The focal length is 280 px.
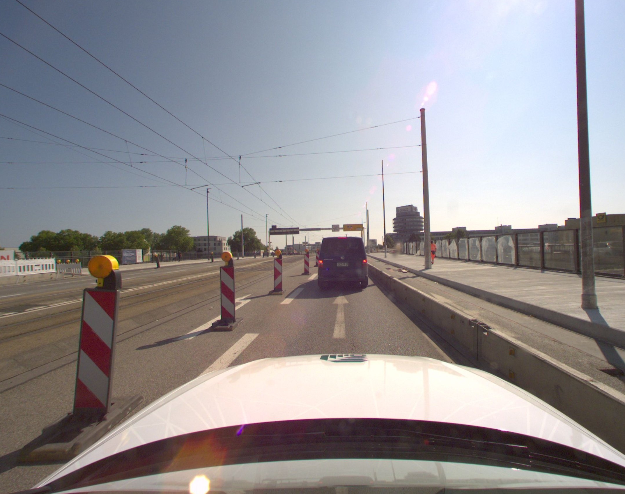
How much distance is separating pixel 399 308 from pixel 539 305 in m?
3.14

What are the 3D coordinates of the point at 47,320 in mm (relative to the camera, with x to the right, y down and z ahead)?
(-5284, 1465, 6240)

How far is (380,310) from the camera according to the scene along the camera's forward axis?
6.78 metres

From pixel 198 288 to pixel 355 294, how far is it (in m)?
5.66

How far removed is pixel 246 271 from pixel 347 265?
31.2ft

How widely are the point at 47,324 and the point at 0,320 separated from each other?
4.45ft

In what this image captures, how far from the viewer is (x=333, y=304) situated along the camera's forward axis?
25.1 ft

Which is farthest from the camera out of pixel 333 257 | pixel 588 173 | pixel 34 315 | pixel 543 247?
pixel 543 247

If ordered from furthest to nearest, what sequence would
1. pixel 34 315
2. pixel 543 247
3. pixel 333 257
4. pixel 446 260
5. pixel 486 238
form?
pixel 446 260 → pixel 486 238 → pixel 543 247 → pixel 333 257 → pixel 34 315

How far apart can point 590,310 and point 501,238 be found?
40.9 feet

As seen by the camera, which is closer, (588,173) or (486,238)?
(588,173)

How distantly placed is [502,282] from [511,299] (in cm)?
282

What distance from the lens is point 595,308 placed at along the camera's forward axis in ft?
17.4

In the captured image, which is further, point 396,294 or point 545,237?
point 545,237

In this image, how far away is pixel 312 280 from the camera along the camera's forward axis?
13.5 metres

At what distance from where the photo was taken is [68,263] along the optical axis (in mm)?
23778

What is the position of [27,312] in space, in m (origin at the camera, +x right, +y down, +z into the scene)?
(-6.49, 1.49, 7.17)

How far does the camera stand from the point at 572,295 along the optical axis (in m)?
6.65

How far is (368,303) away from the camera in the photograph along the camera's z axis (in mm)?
7585

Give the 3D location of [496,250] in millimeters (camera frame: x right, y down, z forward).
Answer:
(11511, 206, 16542)

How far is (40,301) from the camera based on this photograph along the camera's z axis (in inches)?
359

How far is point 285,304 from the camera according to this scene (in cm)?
780

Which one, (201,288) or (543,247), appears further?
(543,247)
